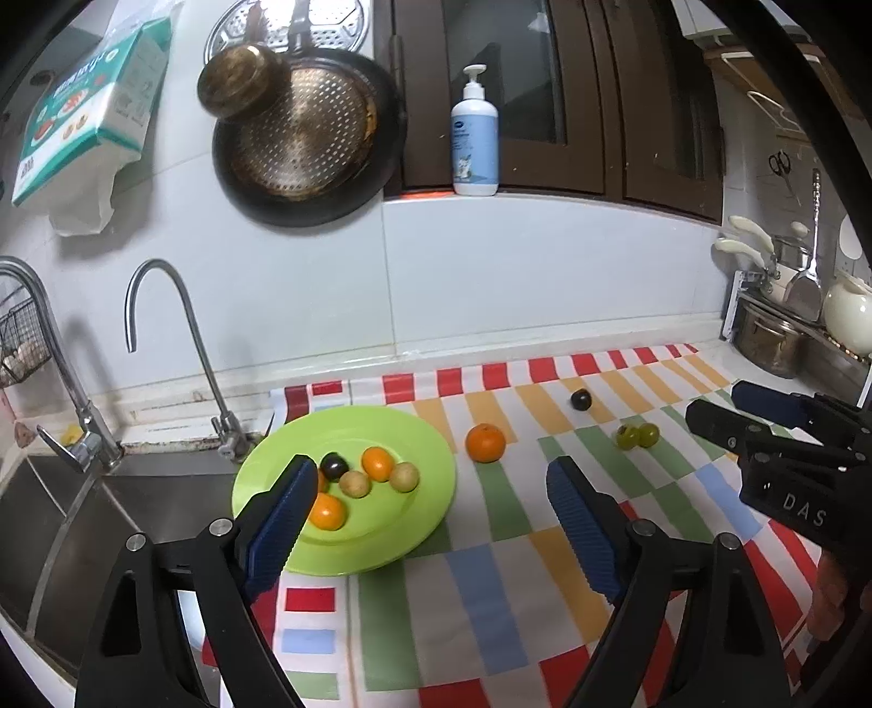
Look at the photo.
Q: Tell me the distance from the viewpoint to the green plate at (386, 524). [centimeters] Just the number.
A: 26.1
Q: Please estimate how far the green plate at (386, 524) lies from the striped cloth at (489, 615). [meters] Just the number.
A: 0.116
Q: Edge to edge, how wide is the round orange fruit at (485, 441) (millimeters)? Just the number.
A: 40
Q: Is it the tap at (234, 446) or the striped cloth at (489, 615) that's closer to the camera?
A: striped cloth
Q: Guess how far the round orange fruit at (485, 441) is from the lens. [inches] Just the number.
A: 12.6
